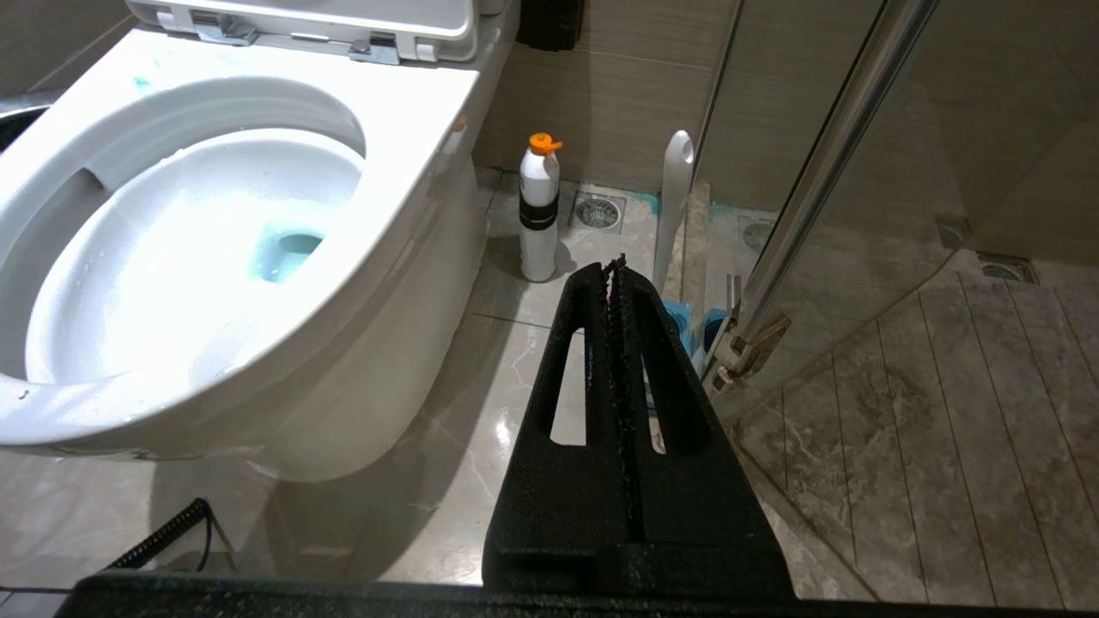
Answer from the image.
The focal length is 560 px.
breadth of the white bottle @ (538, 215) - 60 mm
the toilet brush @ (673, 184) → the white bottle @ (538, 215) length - 324 mm
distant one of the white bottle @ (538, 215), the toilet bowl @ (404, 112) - the white bottle
